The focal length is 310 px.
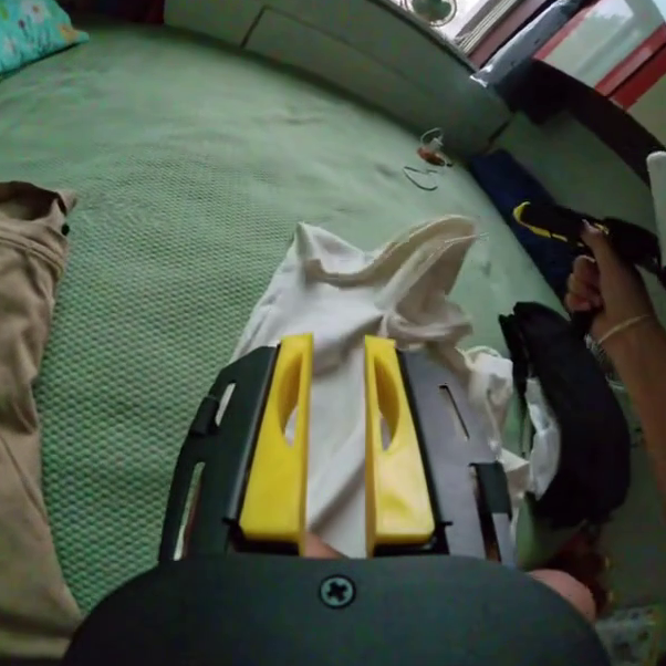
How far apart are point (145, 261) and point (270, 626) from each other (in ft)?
1.073

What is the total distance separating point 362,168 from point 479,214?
22.10 inches

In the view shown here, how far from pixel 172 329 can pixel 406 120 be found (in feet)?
5.126

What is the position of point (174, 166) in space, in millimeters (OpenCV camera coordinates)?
(-222, -235, 372)

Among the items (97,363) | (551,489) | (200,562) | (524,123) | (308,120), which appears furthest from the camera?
(524,123)

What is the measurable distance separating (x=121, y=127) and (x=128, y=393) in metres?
0.441

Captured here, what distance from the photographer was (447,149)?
1403 mm

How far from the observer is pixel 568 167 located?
1.090 meters

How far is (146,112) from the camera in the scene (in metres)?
0.417

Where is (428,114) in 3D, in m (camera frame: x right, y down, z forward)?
(0.462, -1.094, 1.298)

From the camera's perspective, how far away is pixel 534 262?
1097 millimetres

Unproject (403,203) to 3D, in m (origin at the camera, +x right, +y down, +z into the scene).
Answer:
(0.162, -0.306, 0.686)

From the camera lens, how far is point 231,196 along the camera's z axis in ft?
1.302

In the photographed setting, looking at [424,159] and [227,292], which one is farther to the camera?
[424,159]

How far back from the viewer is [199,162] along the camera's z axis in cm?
40.2

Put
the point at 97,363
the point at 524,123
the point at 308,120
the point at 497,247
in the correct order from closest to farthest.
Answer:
1. the point at 97,363
2. the point at 308,120
3. the point at 497,247
4. the point at 524,123

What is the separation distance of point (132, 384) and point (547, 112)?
184.2 cm

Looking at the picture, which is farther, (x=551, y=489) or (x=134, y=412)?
(x=551, y=489)

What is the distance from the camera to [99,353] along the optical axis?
0.712 ft

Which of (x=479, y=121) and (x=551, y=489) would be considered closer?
(x=551, y=489)

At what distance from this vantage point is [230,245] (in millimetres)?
350

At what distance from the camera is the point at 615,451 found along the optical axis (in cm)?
37.2

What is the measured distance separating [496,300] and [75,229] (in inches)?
29.73
